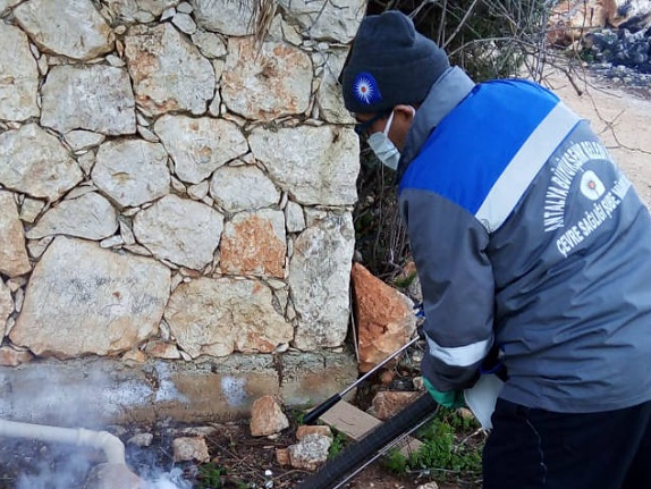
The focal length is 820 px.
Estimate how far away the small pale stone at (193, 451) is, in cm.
362.1
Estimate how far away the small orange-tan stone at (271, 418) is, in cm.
380.9
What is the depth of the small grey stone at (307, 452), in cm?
362.5
